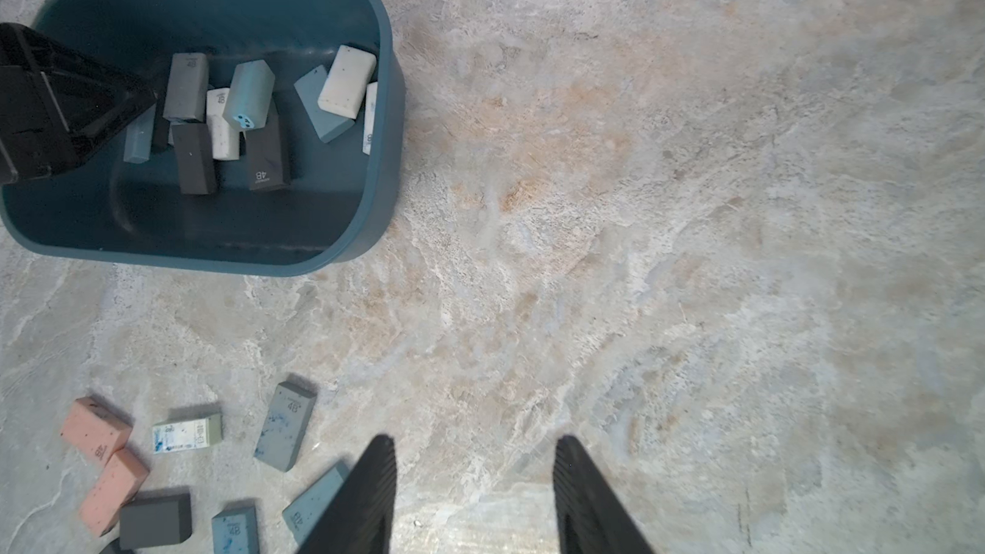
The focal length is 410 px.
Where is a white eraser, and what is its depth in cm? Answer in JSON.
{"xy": [352, 68], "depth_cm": 27.2}
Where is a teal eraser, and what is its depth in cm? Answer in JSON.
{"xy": [250, 94], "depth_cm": 26.4}
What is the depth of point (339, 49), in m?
0.288
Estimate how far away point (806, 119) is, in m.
0.241
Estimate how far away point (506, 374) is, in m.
0.249
